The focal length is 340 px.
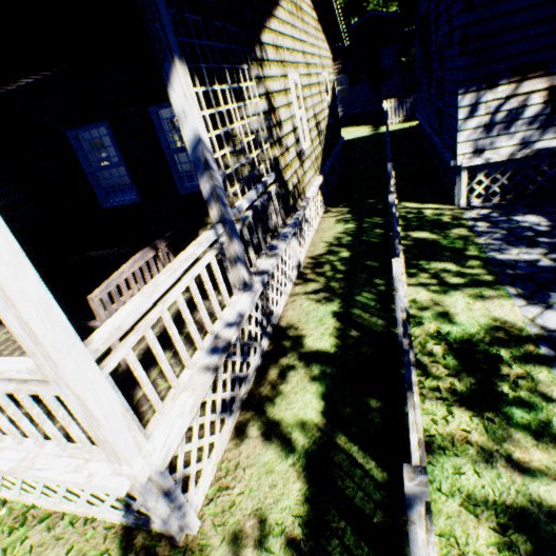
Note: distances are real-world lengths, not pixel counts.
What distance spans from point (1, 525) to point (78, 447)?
1.96 m

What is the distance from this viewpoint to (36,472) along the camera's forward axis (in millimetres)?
2668

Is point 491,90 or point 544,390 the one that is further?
point 491,90

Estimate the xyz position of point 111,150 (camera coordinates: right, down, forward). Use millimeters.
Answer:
(-8813, -6726, 17972)

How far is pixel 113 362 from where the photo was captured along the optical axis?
2.38 m

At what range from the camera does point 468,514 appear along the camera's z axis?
2.67m

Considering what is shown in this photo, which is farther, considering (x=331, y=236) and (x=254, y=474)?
(x=331, y=236)

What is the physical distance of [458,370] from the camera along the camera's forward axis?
3877 millimetres

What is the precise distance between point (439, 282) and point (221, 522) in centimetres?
459

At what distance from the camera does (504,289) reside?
16.5 feet

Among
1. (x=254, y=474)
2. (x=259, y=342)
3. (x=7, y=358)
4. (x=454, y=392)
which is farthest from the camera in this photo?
(x=259, y=342)

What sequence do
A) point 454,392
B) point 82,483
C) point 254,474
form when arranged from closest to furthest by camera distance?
point 82,483
point 254,474
point 454,392

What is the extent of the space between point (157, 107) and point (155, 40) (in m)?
3.05

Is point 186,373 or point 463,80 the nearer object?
point 186,373

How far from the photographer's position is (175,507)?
9.22 ft

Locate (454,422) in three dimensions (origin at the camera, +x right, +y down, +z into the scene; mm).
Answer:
(1783, 1469, 3369)

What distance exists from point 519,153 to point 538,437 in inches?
248

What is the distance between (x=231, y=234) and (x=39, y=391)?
8.19 ft

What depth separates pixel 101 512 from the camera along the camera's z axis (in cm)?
328

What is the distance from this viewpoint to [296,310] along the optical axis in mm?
5816

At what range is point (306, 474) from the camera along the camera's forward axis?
3255mm

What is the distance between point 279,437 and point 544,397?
276 cm

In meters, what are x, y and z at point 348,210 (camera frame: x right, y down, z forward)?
(2.01, -1.94, 9.71)
